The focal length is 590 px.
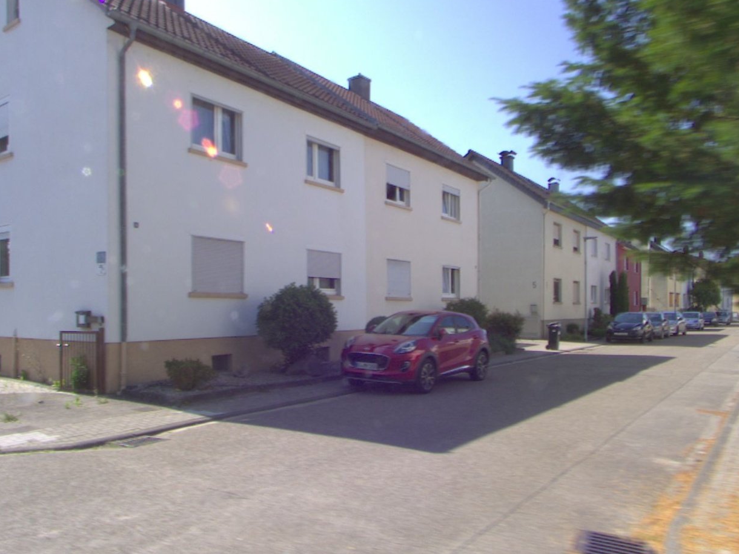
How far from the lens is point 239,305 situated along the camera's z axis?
12939 mm

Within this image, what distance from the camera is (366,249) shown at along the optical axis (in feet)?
56.4

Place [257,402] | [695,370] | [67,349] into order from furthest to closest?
1. [695,370]
2. [67,349]
3. [257,402]

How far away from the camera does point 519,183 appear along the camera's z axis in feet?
101

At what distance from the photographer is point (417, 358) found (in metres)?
11.0

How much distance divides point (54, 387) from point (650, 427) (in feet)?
33.0

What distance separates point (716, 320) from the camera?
61.3 metres

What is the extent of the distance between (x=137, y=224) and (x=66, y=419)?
3927 mm

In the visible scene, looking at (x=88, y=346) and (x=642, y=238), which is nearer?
(x=642, y=238)

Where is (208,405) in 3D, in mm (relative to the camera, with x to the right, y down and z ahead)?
(-2641, 2036, 9496)

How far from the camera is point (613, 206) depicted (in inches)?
167

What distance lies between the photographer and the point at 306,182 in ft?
49.1

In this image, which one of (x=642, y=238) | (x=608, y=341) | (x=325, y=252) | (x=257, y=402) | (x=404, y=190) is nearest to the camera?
(x=642, y=238)

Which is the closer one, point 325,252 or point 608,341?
point 325,252

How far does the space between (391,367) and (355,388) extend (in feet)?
4.45

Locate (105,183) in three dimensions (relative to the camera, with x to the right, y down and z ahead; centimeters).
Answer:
(-475, -162, 1046)

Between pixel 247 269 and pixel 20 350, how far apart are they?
501 centimetres

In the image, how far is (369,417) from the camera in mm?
8912

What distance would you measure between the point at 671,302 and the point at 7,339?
65468 millimetres

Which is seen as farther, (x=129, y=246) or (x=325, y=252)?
(x=325, y=252)

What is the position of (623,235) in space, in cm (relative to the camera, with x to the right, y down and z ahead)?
(178, -28, 435)

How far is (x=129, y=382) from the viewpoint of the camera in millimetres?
10552

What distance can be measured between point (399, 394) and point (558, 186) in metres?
34.6
